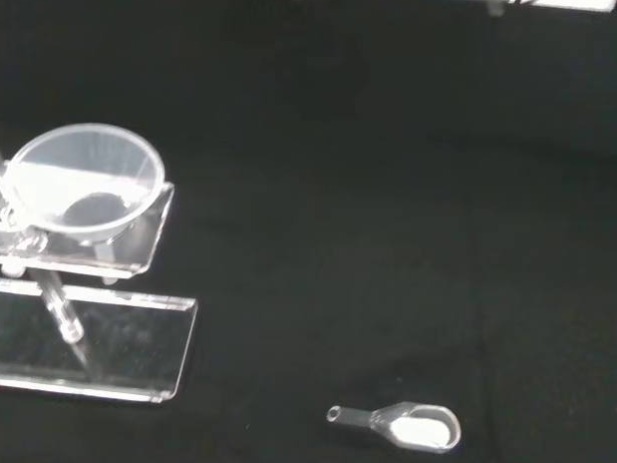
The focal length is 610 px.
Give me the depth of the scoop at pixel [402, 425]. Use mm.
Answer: 490 mm
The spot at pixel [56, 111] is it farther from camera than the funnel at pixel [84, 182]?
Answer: yes
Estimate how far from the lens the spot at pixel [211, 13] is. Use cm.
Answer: 87.1 cm
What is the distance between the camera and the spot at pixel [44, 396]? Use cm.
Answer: 50.2 cm
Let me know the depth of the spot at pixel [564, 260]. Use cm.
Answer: 62.6 cm
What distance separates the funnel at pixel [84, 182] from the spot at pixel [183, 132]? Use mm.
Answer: 321 mm
